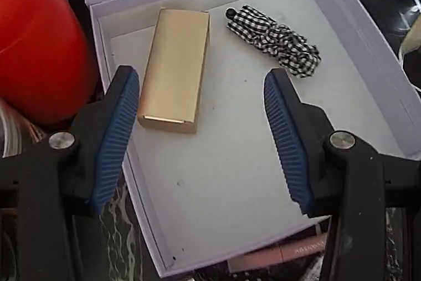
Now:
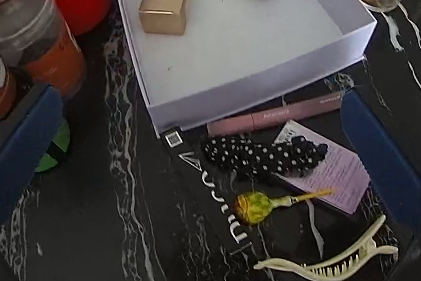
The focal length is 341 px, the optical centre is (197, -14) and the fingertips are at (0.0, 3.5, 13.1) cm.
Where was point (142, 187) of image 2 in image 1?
out of view
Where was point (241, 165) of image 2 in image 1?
out of view
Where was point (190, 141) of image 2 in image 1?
[208, 279]
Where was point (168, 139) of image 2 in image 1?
out of view
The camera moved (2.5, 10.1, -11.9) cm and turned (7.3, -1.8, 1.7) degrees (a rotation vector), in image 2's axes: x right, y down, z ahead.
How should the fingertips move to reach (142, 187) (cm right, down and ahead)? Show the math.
Same point in image 1: out of view, so can't triangulate
Estimated depth ≈ 25.1 cm
Right of the camera ≈ -4.7 cm
Down from the camera ≈ 17.0 cm
From the fingertips = (right, down, depth) - fingertips = (-4.7, 17.0, 25.1) - (0.0, 3.5, 13.1) = (-4.7, 13.5, 12.0) cm
Between the fingers? no
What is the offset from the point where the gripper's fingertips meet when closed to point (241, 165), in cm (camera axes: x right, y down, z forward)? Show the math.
Same point in image 1: out of view, so can't triangulate
Estimated depth ≈ 23.9 cm
Right of the camera ≈ 3.5 cm
Down from the camera ≈ 13.9 cm
From the fingertips = (right, down, depth) - fingertips = (3.5, 13.9, 23.9) - (0.0, 3.5, 13.1) = (3.5, 10.4, 10.8) cm
Between the fingers? no
